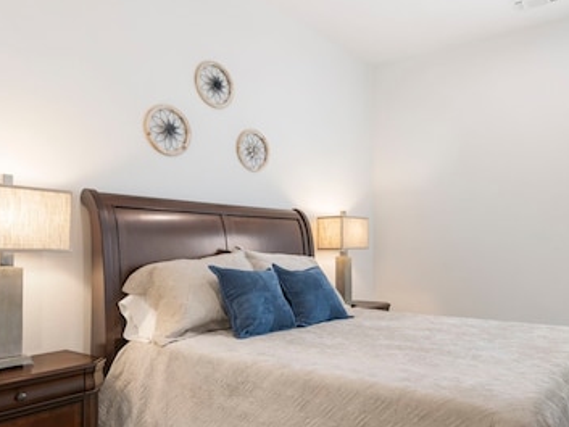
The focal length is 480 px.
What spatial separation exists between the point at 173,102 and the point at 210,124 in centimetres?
30

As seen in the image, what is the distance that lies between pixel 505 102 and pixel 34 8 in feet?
11.1

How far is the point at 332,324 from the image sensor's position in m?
2.79

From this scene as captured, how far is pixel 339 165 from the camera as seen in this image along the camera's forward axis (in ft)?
15.0

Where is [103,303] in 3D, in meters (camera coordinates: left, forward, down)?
(0.90, 2.65, 0.48)

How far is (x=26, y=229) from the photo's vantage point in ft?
7.28

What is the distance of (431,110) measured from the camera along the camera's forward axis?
15.0ft

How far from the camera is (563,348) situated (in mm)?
1885

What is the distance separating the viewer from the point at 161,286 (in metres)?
2.62

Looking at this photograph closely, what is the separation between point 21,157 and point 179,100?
40.6 inches

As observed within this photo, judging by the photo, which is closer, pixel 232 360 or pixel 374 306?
pixel 232 360

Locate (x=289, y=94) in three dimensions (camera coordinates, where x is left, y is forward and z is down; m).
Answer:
(-0.07, 4.14, -0.97)

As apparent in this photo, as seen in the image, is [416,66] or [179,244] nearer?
[179,244]

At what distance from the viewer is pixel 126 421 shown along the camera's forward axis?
92.6 inches

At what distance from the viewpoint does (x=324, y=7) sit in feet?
13.1

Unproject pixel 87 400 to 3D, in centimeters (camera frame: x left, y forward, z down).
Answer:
(85, 226, 84)

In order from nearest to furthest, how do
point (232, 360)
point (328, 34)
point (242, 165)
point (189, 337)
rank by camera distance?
point (232, 360) < point (189, 337) < point (242, 165) < point (328, 34)

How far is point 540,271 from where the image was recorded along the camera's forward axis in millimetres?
3726

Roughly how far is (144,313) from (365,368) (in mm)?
1337

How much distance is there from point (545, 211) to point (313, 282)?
2169mm

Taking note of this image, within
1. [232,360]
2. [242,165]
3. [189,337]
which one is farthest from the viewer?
[242,165]

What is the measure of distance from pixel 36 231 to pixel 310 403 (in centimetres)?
138

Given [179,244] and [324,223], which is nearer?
[179,244]
